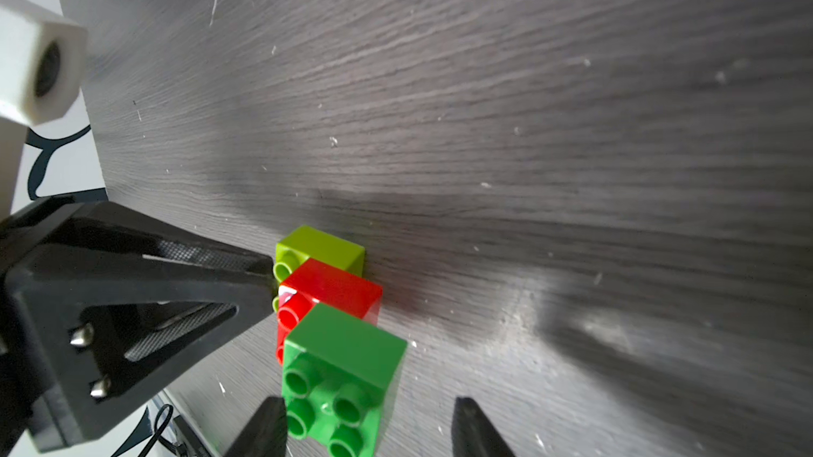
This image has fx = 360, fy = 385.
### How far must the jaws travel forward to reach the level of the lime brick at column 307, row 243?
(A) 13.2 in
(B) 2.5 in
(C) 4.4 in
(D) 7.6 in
(B)

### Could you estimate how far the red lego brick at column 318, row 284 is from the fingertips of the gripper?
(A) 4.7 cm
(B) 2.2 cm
(A)

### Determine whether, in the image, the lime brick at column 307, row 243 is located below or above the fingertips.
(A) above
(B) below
(A)

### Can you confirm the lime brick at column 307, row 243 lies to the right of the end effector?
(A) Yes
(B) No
(B)

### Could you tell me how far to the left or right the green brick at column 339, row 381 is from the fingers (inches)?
0.4 in left

